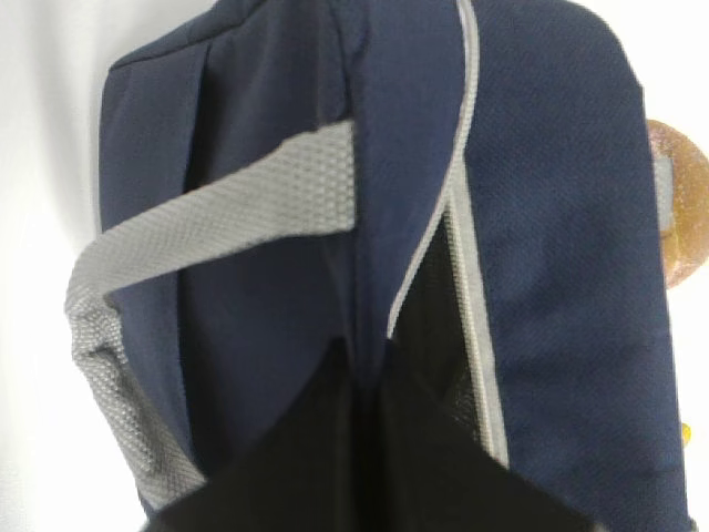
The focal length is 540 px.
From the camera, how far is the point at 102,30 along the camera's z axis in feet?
0.945

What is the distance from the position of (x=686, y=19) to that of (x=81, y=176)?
0.443 m

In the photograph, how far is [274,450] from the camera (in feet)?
0.241

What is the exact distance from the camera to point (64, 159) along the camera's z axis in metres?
0.284

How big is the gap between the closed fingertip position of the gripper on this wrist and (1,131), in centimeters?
25.0

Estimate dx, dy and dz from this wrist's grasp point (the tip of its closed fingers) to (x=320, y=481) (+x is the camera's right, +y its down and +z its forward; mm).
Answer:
(-6, -4, -55)

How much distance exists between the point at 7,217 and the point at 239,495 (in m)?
0.272

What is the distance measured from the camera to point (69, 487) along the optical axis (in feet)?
0.953

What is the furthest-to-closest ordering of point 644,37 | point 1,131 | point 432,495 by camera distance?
point 644,37 > point 1,131 > point 432,495

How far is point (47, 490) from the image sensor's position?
0.287 meters

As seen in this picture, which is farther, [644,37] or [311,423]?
[644,37]

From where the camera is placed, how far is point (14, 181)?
0.906ft

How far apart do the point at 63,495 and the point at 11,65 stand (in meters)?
0.222

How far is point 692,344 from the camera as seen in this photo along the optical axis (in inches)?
17.53

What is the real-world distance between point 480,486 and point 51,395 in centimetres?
28.4

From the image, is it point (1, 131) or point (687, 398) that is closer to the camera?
point (1, 131)

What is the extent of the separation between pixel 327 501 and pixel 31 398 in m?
0.280

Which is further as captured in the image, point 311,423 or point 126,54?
point 126,54

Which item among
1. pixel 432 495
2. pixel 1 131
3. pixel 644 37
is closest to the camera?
pixel 432 495

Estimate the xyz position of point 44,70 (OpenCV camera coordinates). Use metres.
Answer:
(-0.157, -0.090, 0.279)

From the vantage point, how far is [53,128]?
0.281 m

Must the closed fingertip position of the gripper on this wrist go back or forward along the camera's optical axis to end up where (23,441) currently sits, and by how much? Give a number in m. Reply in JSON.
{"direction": "forward", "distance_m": 0.162}

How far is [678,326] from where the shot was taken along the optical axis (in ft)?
1.441

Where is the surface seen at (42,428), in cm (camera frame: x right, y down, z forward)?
(-16.2, 9.4, 28.5)

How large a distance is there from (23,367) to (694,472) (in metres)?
0.493

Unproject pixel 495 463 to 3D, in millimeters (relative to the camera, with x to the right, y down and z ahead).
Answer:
(19, 29, 72)

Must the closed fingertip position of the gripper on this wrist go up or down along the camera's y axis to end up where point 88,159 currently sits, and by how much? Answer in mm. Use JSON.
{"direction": "up", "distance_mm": 78}
